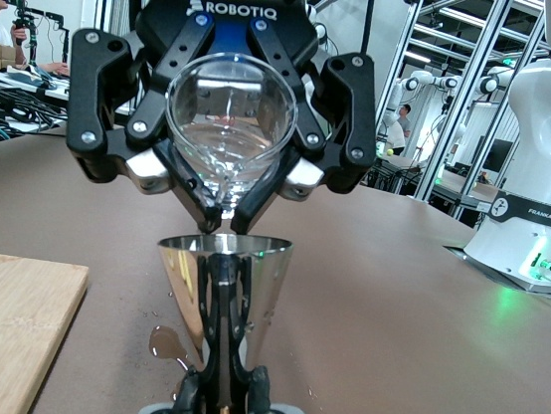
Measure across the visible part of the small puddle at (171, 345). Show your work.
Real span ≈ 3.3 cm
Endpoints: (150, 336), (187, 353)
Span in pixels = sqrt((187 - 150)^2 + (353 - 336)^2) = 41 px
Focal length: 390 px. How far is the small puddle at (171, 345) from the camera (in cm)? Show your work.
Distance from the camera = focal length * real span / span in pixels = 390 * 3.3 / 41 = 31.4 cm
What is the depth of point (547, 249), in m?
0.693
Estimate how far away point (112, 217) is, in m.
0.517
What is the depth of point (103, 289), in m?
0.351
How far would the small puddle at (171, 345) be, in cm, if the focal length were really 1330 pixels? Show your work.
Distance from the camera = focal length * real span / span in pixels = 1330 * 3.3 / 41 = 107.0 cm
